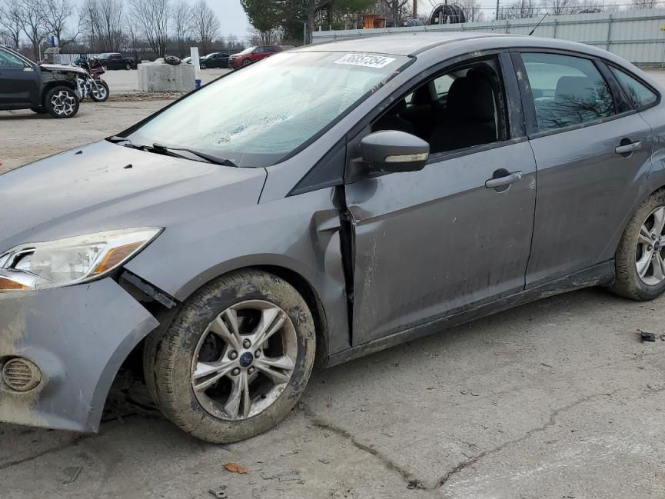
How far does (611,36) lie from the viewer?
3569 cm

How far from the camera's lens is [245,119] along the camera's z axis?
3.85m

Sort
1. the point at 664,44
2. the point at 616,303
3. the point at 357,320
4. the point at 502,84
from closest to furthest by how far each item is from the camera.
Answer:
the point at 357,320
the point at 502,84
the point at 616,303
the point at 664,44

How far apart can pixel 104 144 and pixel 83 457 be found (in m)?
1.78

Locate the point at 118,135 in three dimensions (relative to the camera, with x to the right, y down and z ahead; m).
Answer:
(-1.20, -0.64, 4.33)

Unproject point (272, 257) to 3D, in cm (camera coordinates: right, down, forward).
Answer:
(-24, 3, 312)

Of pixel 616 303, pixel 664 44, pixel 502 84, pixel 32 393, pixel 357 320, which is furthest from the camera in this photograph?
pixel 664 44

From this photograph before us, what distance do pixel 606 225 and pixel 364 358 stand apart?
5.36 feet

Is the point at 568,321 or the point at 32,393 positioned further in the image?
the point at 568,321

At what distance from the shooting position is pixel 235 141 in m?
3.64

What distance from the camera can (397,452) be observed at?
314 cm

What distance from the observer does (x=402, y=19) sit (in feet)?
232

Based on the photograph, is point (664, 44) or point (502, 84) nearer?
point (502, 84)

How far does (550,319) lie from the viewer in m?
4.68

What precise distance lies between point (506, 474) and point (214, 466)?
114 cm

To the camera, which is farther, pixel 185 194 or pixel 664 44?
pixel 664 44

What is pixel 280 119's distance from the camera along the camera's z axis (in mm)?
3695

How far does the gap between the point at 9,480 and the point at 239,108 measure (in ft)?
6.83

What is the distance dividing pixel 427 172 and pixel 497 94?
75cm

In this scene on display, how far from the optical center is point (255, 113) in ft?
12.7

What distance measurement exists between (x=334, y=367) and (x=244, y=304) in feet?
3.47

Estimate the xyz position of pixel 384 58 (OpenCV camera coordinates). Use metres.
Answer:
(0.26, -0.96, 3.91)

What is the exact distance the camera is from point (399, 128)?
3.68 m
